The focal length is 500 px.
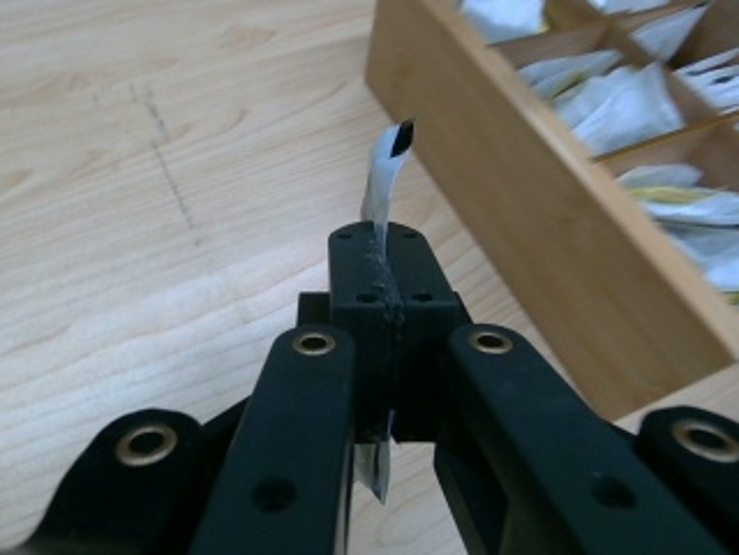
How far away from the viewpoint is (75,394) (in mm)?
185

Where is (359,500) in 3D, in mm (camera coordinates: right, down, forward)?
(-4, 81, 182)

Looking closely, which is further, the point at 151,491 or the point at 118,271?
the point at 118,271

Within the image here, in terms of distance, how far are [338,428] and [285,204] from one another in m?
0.198

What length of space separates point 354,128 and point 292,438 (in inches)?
9.70

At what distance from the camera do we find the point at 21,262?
0.688 feet

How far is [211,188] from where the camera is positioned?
0.810ft

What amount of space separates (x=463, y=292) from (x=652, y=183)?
88 millimetres

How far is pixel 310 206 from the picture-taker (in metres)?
0.249

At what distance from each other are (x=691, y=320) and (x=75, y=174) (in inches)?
10.50

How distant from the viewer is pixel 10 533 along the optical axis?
15.9 centimetres

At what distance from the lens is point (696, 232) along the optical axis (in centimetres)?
19.5

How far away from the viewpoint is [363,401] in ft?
0.297

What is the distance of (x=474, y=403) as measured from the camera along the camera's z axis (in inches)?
2.77

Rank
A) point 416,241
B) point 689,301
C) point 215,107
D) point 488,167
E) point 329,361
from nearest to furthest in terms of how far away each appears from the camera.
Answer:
point 329,361 → point 416,241 → point 689,301 → point 488,167 → point 215,107

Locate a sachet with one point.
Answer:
(384,174)

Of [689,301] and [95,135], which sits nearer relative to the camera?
[689,301]

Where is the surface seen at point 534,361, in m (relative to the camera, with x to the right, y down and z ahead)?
(0.024, 0.013, 0.076)
